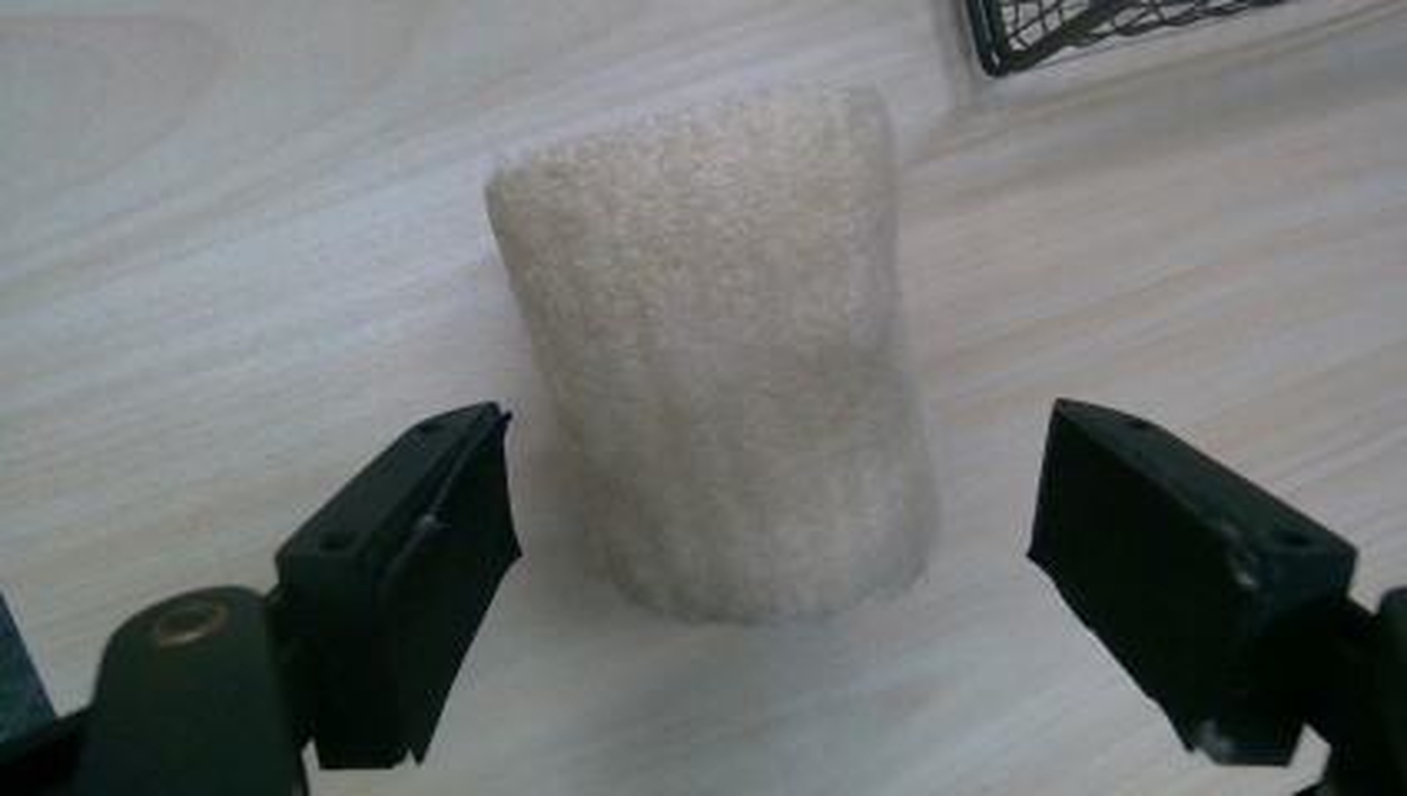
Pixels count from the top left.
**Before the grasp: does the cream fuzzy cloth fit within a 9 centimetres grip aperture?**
yes

